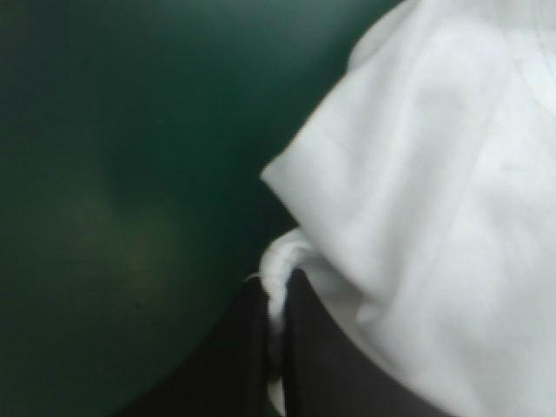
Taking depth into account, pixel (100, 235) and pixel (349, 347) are 87 millimetres apart.
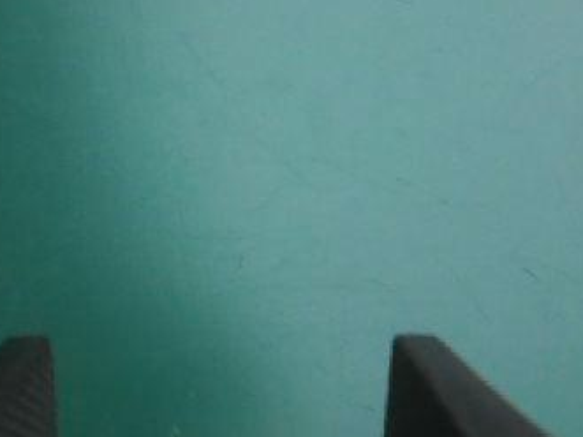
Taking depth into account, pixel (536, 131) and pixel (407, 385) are 271 millimetres apart.
